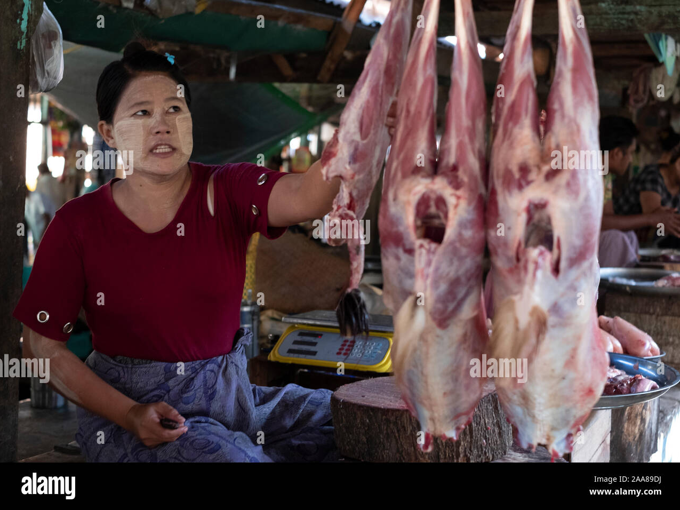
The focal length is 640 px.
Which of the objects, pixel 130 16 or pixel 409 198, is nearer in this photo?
pixel 409 198

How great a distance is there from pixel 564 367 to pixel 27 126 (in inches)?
82.2

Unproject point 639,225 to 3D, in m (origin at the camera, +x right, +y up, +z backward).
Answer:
(2.66, 0.26, -5.67)

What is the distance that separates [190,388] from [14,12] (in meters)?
1.51

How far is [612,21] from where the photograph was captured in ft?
13.8

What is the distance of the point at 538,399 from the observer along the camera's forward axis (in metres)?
1.30

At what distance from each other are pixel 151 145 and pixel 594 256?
56.8 inches

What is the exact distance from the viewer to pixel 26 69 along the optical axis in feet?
7.90

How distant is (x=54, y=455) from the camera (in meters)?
2.40

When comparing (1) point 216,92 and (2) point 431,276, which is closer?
(2) point 431,276

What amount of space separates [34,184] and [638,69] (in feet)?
37.4

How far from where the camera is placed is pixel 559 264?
1.24 meters

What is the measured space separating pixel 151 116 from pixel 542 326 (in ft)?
4.78

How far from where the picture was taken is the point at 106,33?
3829mm

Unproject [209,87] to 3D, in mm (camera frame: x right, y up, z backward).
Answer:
(-1221, 1569, -5995)

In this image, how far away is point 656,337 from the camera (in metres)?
4.01

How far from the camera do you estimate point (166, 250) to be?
216 cm

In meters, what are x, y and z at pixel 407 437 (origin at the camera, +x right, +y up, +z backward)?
(0.22, -0.58, -2.04)

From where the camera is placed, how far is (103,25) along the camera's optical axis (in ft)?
12.0

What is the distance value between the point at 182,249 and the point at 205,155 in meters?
4.72

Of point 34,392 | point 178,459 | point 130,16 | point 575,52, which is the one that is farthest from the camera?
point 34,392

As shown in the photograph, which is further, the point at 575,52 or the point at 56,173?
the point at 56,173

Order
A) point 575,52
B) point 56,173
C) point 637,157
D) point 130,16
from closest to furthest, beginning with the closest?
point 575,52, point 130,16, point 637,157, point 56,173
